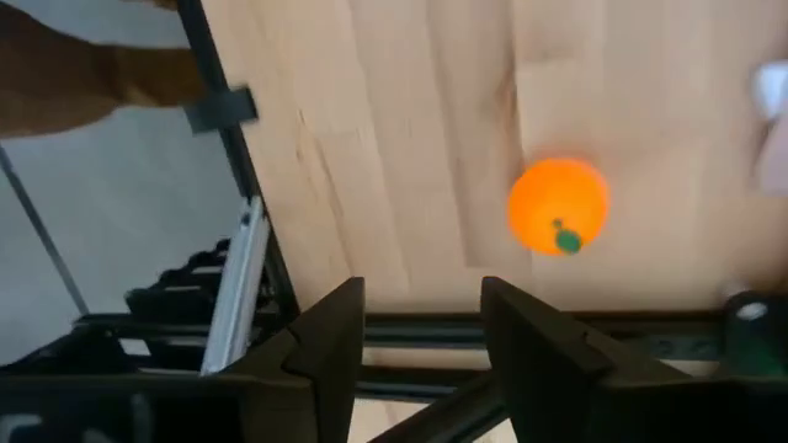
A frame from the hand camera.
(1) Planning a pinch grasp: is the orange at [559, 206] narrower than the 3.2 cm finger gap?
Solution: no
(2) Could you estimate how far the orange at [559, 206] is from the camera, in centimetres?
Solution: 20.6 cm
